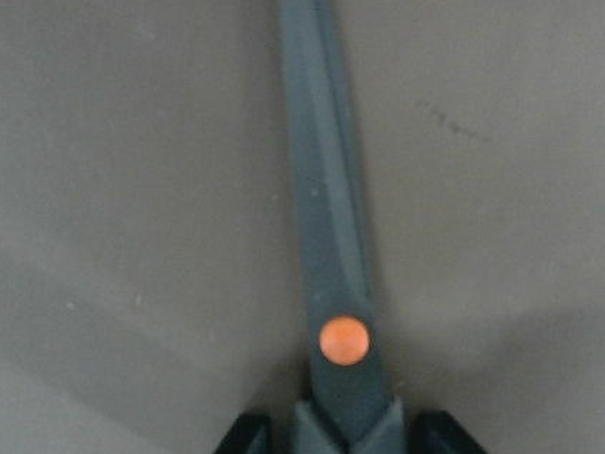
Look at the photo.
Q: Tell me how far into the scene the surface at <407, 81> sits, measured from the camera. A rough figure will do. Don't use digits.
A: Thirteen centimetres
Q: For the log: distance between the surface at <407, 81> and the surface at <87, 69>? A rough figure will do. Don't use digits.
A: Six centimetres
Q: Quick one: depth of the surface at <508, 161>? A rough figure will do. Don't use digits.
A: Fourteen centimetres
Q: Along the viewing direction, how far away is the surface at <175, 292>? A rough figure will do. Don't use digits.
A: Fourteen centimetres
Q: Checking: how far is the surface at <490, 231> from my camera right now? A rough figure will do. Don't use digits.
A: Fourteen centimetres
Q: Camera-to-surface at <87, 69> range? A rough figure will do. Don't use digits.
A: Thirteen centimetres
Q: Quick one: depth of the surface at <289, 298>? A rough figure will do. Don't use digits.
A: Fourteen centimetres
